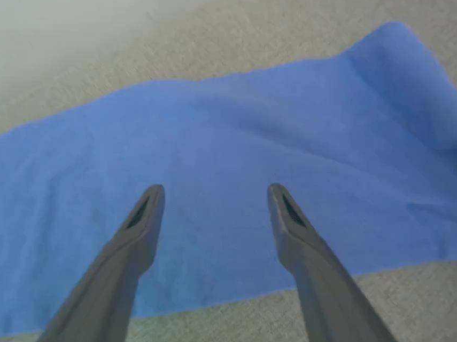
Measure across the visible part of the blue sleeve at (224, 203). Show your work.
Physical span ≈ 12.8 cm
Endpoints: (207, 79), (238, 299)
Apparent span = √((238 - 207)² + (299 - 79)²) = 222 px
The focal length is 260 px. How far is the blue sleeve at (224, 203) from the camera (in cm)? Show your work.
Depth = focal length · physical span / apparent span = 260 · 12.8 / 222 = 15.0 cm
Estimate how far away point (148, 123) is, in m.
0.162
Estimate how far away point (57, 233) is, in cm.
13.7
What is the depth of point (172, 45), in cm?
20.2
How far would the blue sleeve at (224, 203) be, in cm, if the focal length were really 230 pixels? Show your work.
Depth = focal length · physical span / apparent span = 230 · 12.8 / 222 = 13.3 cm
